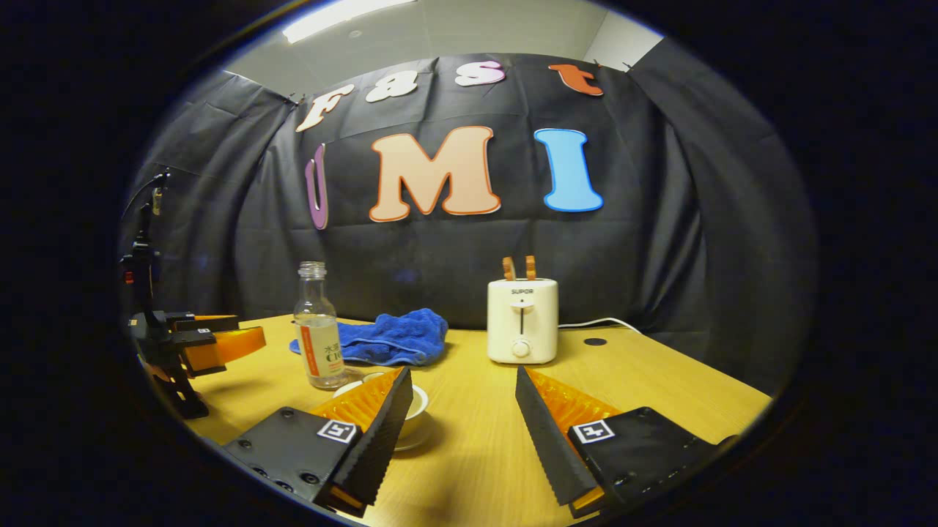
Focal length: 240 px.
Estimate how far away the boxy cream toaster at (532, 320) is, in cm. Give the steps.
True size ≈ 12.8 cm
Edge pixels: (487, 320), (558, 320)
Size in the image = 558 - 487 = 71 px
Depth = focal length × true size / size in the image = 240 × 12.8 / 71 = 43.3 cm
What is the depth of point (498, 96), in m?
0.620
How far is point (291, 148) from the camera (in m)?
0.703
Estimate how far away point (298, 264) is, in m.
0.705
